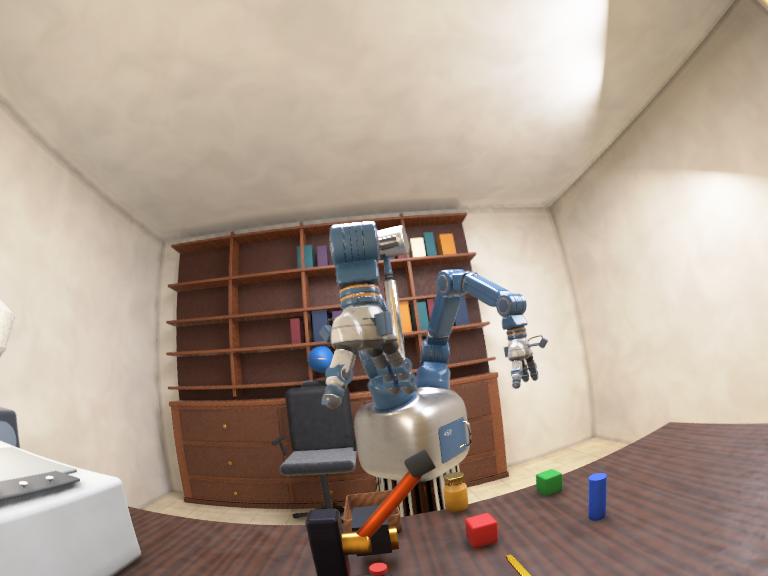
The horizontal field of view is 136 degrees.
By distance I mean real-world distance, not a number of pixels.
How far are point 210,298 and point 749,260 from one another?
171.49 inches

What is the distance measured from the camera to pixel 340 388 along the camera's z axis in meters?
0.393

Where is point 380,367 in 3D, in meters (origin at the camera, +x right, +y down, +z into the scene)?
(-0.005, 0.124, 0.494)

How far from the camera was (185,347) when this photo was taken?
2713mm

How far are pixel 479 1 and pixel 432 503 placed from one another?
2.158 metres

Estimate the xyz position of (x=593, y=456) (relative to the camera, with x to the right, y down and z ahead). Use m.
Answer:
(1.920, 1.544, 2.253)

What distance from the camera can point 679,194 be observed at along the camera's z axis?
1.599 metres

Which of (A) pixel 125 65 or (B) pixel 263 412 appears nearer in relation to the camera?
(A) pixel 125 65

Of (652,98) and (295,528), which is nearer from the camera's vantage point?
(295,528)

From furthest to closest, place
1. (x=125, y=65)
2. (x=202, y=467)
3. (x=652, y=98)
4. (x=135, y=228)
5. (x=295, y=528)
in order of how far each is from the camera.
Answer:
1. (x=135, y=228)
2. (x=202, y=467)
3. (x=652, y=98)
4. (x=125, y=65)
5. (x=295, y=528)

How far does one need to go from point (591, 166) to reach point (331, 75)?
253.8 centimetres

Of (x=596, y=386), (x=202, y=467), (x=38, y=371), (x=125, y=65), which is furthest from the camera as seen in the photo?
(x=596, y=386)

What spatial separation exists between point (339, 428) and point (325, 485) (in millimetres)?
467

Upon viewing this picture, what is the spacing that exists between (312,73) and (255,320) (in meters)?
2.160

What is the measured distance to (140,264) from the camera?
101.79 inches

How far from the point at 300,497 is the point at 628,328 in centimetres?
322.0

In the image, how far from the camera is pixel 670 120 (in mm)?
1490

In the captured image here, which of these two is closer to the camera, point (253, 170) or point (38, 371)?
point (38, 371)

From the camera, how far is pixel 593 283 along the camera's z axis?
2.805m

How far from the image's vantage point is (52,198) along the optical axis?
136.5 centimetres

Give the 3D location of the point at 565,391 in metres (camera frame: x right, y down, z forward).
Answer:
(1.881, 1.073, 2.878)

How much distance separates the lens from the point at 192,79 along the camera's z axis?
4.271ft

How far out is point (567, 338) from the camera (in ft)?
9.937
